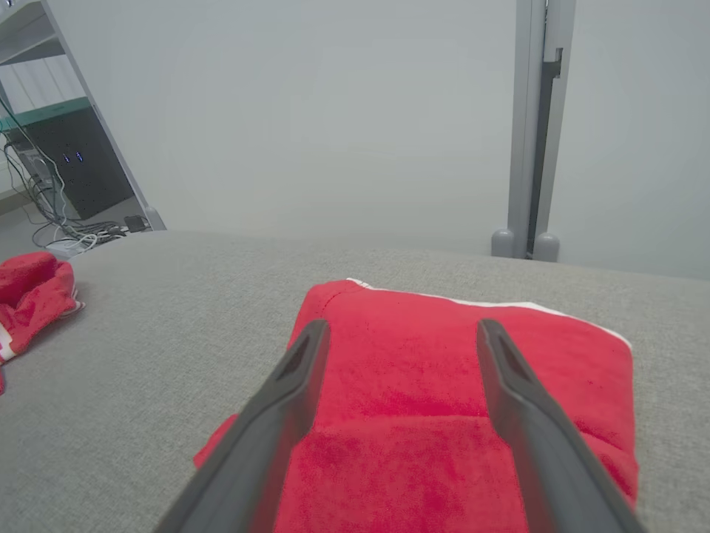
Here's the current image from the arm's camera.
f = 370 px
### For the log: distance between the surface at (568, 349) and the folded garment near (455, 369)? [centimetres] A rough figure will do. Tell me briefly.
The estimated distance from the folded garment near (455, 369) to the surface at (568, 349) is 5 cm.

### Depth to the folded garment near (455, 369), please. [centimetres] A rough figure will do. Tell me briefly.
Looking through the camera, the folded garment near (455, 369) is about 14 cm away.

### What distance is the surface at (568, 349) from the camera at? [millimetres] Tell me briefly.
The camera sees the surface at (568, 349) at a depth of 144 mm.

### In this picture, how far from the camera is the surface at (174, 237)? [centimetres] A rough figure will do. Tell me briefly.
The surface at (174, 237) appears at a camera distance of 52 cm.

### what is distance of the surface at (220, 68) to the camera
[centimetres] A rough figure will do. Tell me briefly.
The estimated depth of the surface at (220, 68) from the camera is 73 cm.

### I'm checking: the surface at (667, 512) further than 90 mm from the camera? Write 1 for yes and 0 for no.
1

